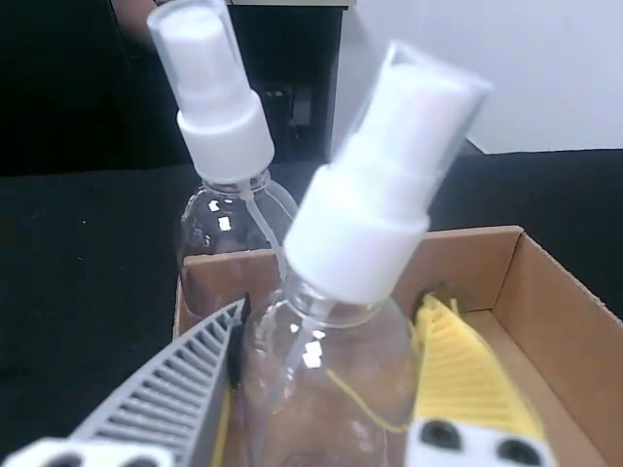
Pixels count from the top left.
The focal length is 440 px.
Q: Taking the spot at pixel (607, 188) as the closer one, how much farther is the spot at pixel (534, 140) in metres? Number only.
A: 0.631
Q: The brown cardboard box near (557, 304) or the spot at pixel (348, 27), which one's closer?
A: brown cardboard box near (557, 304)
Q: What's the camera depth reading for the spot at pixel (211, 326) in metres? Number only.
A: 0.111
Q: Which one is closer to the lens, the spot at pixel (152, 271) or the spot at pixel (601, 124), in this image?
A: spot at pixel (152, 271)
